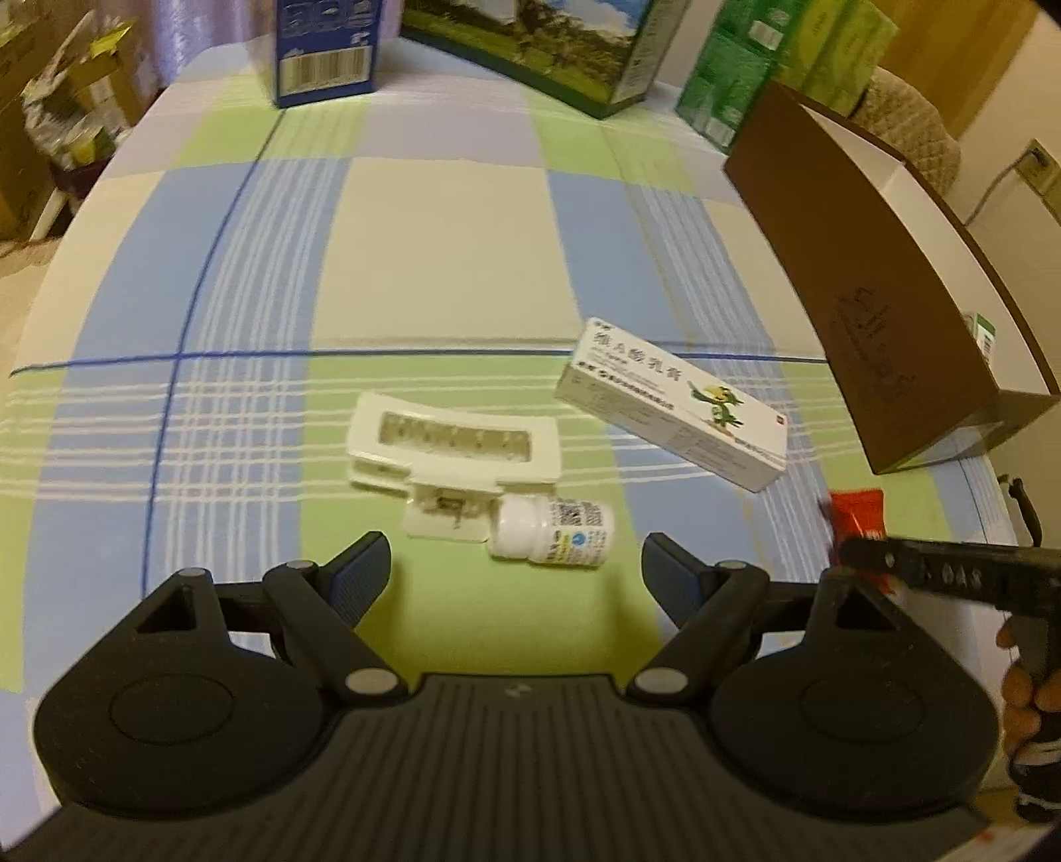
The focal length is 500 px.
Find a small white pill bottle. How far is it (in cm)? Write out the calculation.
Pixel: (550, 531)
Opposite edges: (491, 524), (613, 538)
Apparent span = sqrt((613 - 491)^2 + (538 - 524)^2) = 123 px
True span ≈ 4.8 cm
Distance = focal length * true span / apparent span = 500 * 4.8 / 123 = 19.5 cm
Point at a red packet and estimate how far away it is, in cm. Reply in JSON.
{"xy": [856, 510], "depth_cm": 23.9}
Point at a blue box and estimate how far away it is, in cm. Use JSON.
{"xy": [311, 49], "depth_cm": 28.4}
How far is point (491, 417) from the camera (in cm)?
20.4
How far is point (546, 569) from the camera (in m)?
0.204
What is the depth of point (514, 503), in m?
0.189
